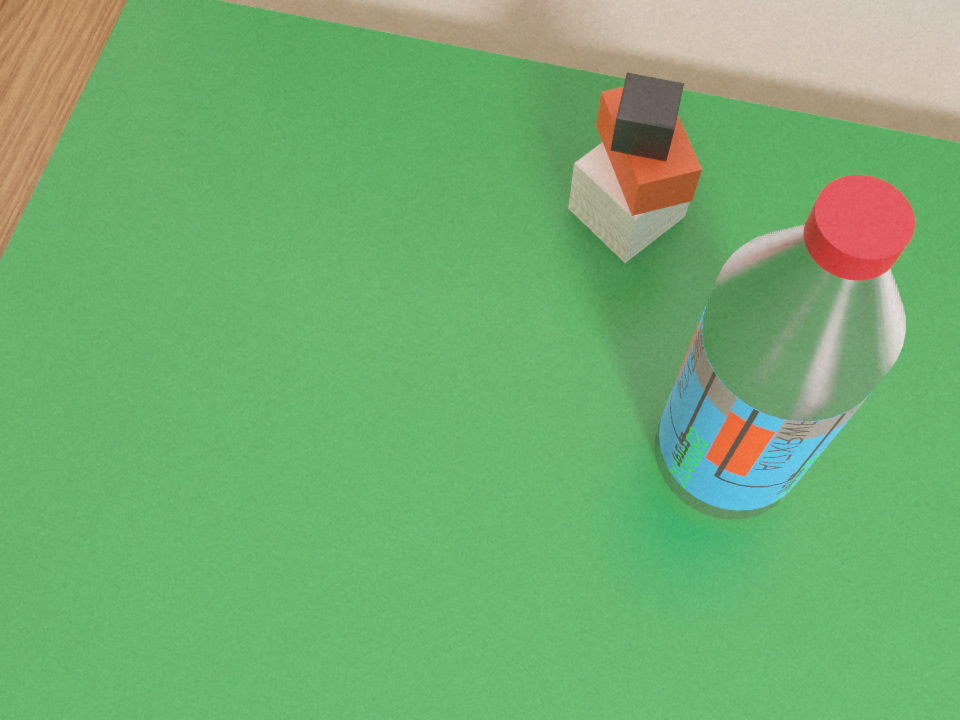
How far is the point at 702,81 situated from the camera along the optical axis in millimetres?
700

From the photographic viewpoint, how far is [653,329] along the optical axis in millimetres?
547

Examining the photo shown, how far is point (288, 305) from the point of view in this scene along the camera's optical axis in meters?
0.553

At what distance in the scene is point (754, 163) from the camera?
1.929ft

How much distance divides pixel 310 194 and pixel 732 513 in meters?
0.270

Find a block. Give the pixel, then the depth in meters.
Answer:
(647, 116), 0.484 meters

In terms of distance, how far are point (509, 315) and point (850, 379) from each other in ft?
0.696

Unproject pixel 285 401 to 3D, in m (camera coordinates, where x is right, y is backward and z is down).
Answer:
(-0.094, -0.531, 0.020)

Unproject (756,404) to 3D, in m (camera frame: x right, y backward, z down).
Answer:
(0.099, -0.393, 0.016)

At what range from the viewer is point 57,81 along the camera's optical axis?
1.751m

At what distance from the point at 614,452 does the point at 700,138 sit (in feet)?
0.617

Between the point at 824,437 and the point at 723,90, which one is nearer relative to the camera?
the point at 824,437

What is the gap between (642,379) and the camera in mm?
535

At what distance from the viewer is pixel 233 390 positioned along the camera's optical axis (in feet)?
1.750

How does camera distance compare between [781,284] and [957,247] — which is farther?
[957,247]

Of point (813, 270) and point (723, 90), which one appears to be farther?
point (723, 90)

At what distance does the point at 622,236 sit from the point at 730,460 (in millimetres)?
147

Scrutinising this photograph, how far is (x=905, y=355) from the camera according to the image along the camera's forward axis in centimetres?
54.1
